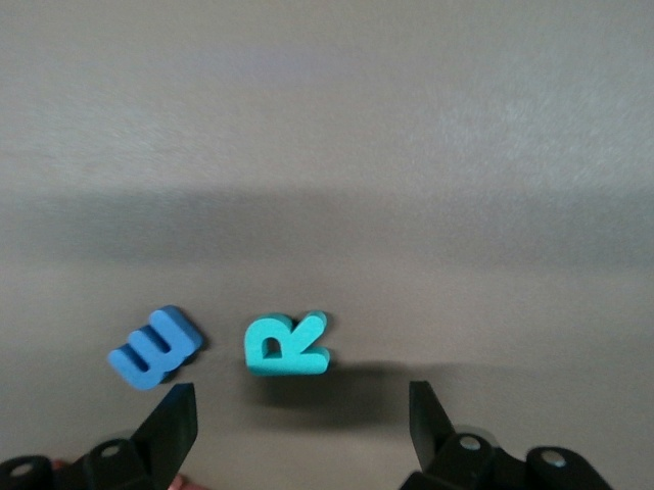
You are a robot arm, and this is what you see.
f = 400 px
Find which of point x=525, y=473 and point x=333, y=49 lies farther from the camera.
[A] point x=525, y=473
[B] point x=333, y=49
[B]
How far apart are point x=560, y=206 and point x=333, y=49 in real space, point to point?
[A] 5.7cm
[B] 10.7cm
[B]
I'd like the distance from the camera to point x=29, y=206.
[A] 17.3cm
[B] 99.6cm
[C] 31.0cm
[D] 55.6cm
[A]
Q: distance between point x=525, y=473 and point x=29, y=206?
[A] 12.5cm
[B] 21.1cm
[B]
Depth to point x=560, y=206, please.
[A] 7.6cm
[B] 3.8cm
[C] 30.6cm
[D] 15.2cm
[D]
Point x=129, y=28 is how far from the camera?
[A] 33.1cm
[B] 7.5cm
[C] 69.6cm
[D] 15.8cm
[D]
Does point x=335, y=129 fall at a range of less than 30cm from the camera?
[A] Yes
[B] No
[A]
